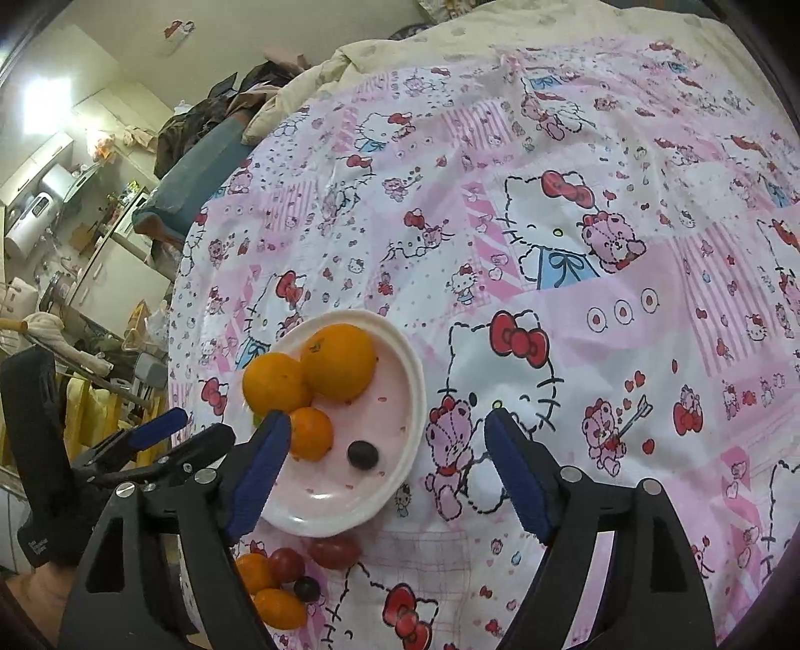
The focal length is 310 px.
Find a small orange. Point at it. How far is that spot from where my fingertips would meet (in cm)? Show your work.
Where the fingertips would meet: pixel (390, 418), depth ≈ 12.9 cm
Small orange: pixel (337, 359), depth ≈ 22.8 cm
Ahead = object depth - fingertip depth = 22.8 - 12.9 = 9.9 cm
Right of the fingertips ≈ -3.9 cm
Down from the fingertips ≈ -1.7 cm
Distance = √(ahead² + right² + down²) = √(9.9² + (-3.9)² + (-1.7)²) = 10.8 cm
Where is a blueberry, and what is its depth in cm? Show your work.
Pixel: (362, 454)
Opposite edges: (347, 450), (378, 460)
Size in pixels = √((378 - 347)² + (460 - 450)²) = 33 px
Real size ≈ 2.4 cm
Distance from the camera = focal length · real size / size in pixels = 310 · 2.4 / 33 = 22.5 cm
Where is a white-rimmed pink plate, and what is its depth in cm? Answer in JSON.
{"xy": [326, 497], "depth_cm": 21.9}
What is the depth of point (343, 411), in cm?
25.7
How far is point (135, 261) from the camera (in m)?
1.866
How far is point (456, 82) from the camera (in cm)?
41.7
